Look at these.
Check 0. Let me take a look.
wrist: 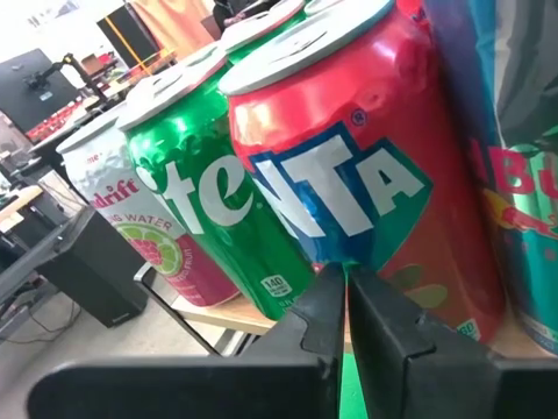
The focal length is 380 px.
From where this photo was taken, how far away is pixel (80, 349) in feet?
8 ft from the camera.
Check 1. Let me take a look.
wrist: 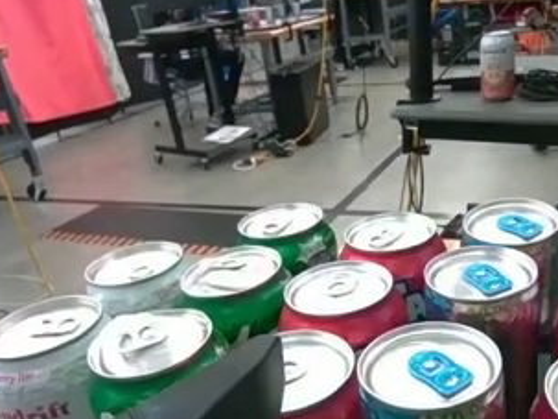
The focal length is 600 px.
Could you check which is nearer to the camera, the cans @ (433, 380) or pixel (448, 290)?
The closer one is the cans @ (433, 380).
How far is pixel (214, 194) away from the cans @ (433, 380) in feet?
The distance is about 12 ft.
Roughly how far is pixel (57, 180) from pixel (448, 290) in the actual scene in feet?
My estimate is 16 ft.
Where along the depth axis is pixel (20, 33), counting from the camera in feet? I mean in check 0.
Its depth is about 14 ft.
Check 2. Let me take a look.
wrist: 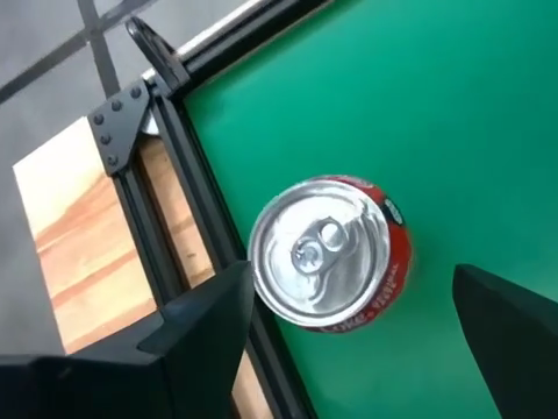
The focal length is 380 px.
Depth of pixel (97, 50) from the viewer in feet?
Pixel (97, 50) sits about 5 ft away.
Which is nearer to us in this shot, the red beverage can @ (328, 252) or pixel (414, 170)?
Pretty sure it's the red beverage can @ (328, 252).
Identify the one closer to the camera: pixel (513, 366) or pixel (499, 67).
Pixel (513, 366).
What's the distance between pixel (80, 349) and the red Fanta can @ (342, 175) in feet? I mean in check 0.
Close to 9 ft.
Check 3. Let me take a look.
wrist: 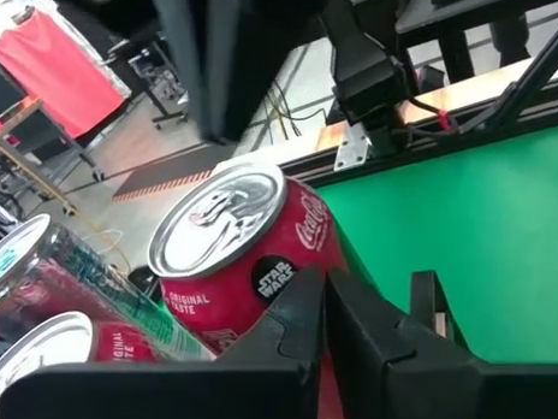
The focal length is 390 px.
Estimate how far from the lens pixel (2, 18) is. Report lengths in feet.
It's 15 ft away.
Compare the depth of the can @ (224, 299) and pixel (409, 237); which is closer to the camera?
The can @ (224, 299).
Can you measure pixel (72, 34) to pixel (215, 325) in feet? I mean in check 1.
Best guess: 18 ft.
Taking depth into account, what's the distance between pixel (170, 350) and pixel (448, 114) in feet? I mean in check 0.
roughly 7 ft
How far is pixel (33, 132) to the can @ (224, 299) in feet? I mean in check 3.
Somewhere around 16 ft.
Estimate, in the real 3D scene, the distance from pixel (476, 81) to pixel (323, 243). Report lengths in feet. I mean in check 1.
Close to 3 ft.
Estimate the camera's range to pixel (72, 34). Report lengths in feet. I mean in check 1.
Around 18 ft.
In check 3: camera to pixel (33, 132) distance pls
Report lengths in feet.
Looks like 14 ft.
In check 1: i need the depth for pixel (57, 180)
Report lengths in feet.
Somewhere near 16 ft.
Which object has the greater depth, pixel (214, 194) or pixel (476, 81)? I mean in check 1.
That would be pixel (214, 194).
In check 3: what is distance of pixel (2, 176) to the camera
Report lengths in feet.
Estimated at 13 ft.
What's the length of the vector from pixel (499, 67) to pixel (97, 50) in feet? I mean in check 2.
Roughly 5 ft.
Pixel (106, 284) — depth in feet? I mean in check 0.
That's 7 ft.
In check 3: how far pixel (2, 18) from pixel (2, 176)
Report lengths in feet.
It comes to 6 ft.
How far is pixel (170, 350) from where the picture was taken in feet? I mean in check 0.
Around 6 ft.
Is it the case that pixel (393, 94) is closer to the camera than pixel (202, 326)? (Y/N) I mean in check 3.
N
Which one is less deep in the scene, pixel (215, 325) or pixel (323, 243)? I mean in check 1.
Pixel (215, 325) is closer to the camera.
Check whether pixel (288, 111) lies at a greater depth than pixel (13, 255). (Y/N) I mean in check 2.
N
